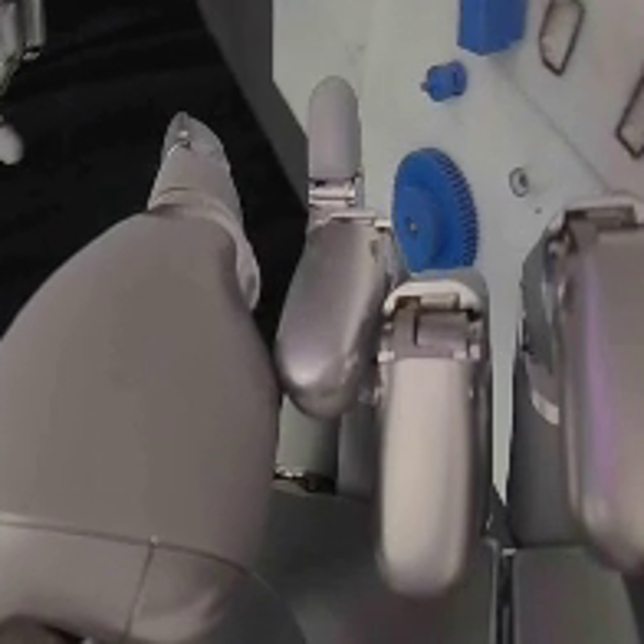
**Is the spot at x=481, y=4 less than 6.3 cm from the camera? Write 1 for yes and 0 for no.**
0

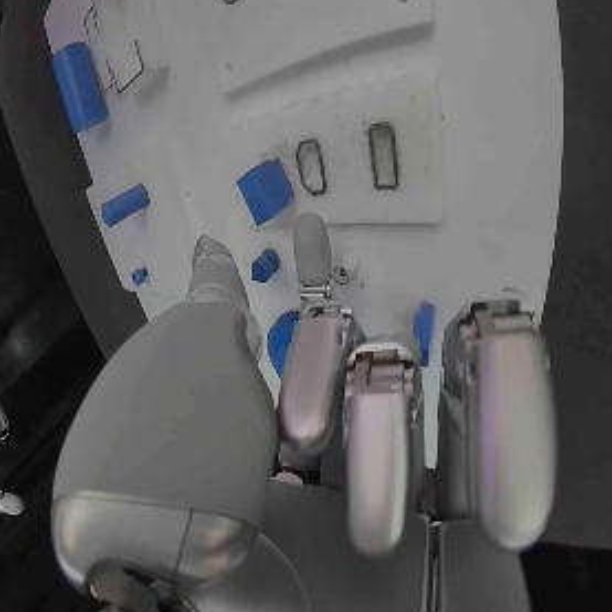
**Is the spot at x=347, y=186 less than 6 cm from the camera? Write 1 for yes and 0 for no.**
0

